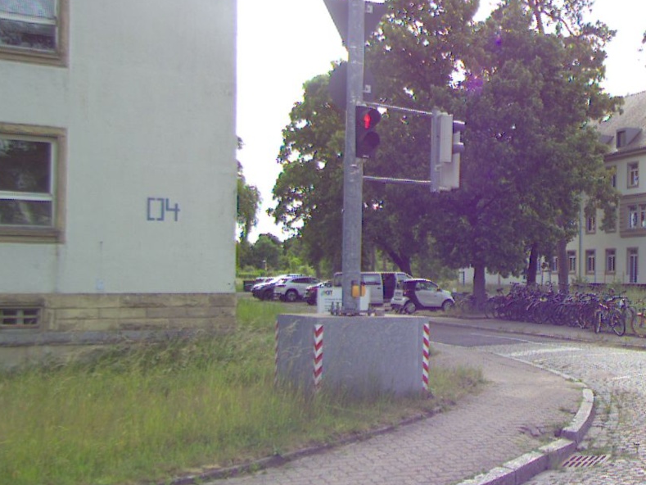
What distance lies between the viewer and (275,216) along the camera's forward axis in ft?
193

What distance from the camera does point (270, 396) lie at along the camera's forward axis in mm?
8012

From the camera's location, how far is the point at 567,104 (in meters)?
31.0

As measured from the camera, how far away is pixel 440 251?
102ft

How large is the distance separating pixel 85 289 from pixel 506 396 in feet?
35.4

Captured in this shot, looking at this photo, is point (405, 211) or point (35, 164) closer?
point (35, 164)

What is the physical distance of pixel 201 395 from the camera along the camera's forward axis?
7.35 meters

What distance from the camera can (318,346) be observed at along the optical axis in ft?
29.5

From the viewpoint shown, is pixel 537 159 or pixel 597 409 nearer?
pixel 597 409

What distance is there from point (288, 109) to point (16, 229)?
145ft

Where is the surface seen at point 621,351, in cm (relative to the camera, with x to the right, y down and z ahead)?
(593, 208, 1528)

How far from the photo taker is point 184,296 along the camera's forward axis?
1837 cm

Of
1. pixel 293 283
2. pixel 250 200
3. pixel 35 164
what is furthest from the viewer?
pixel 293 283

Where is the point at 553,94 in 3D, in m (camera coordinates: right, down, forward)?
(9.13, -5.70, 31.16)

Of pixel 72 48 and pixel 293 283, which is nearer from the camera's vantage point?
pixel 72 48

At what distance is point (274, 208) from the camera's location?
58616 millimetres

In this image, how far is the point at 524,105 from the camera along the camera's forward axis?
27823 millimetres

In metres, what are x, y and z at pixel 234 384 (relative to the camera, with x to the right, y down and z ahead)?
(-0.96, 1.56, 9.53)

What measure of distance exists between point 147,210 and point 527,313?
47.0 feet

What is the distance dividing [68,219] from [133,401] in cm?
1006

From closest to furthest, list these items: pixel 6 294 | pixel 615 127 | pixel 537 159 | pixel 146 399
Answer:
pixel 146 399 → pixel 6 294 → pixel 537 159 → pixel 615 127

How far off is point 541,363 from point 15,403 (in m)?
9.19

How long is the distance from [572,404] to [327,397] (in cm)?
300
